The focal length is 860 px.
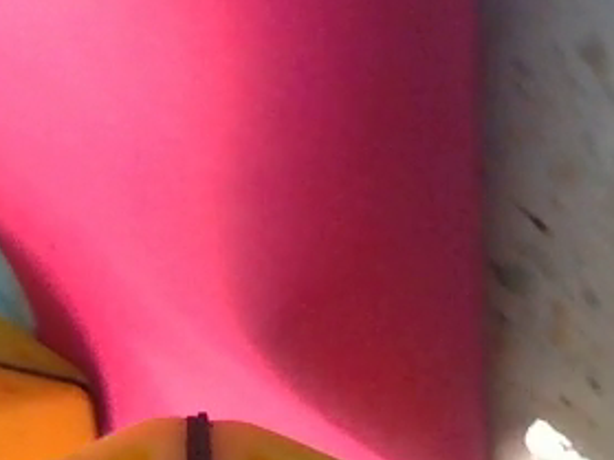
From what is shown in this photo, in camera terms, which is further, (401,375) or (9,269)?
(9,269)

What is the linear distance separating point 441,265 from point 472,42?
0.078 ft

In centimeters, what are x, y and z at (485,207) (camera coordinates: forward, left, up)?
(9.6, -1.9, 0.3)

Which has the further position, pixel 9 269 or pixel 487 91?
pixel 9 269

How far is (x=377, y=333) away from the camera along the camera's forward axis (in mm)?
98

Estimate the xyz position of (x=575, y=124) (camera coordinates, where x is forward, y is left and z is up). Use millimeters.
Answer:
(87, -26, 10)

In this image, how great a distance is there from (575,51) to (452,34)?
0.012 metres

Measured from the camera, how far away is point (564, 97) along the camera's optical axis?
0.284 ft

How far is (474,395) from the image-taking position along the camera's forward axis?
0.102 m

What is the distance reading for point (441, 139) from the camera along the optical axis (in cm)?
9.1

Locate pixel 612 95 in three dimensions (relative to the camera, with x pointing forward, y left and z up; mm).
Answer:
(84, -28, 13)

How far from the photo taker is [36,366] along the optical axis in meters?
0.154

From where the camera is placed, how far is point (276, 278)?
0.098 metres

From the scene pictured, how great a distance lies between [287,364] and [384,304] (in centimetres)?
1.4

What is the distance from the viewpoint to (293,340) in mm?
101

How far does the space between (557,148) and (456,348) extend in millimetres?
25

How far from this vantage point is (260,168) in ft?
0.295

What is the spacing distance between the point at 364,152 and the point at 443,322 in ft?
0.073

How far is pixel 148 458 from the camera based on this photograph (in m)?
0.081

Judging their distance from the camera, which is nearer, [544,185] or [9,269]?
[544,185]
